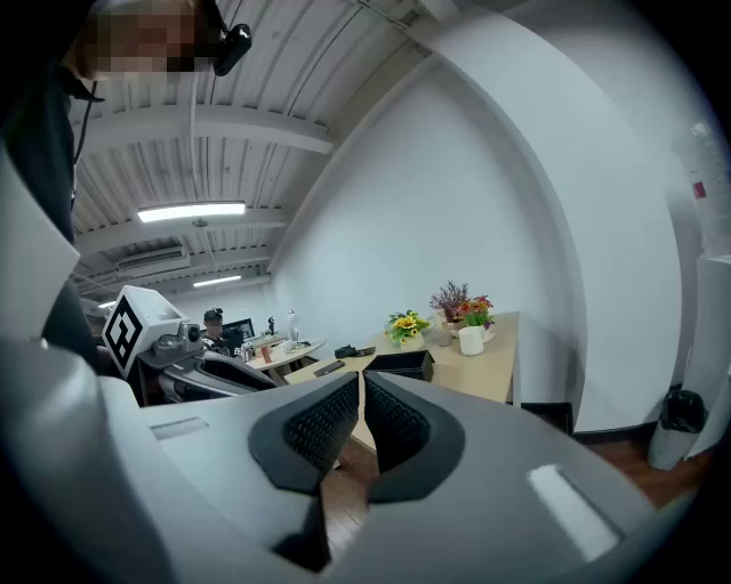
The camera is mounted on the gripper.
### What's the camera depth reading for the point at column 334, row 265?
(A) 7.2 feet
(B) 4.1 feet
(A) 7.2 feet

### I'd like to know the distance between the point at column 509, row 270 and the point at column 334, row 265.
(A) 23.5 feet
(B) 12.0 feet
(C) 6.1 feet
(C) 6.1 feet

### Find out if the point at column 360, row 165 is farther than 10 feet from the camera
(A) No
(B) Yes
(A) No

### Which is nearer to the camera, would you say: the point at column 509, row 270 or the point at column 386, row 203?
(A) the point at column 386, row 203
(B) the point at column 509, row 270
(B) the point at column 509, row 270

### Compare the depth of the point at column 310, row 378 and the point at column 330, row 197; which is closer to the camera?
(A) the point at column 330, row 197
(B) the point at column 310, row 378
(B) the point at column 310, row 378

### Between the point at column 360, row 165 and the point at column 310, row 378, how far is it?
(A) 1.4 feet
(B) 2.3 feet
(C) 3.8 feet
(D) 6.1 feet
(D) 6.1 feet

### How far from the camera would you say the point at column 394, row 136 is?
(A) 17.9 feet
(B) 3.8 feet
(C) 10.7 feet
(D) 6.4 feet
(B) 3.8 feet

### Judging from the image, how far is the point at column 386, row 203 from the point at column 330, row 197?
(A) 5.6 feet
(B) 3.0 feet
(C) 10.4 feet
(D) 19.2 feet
(B) 3.0 feet

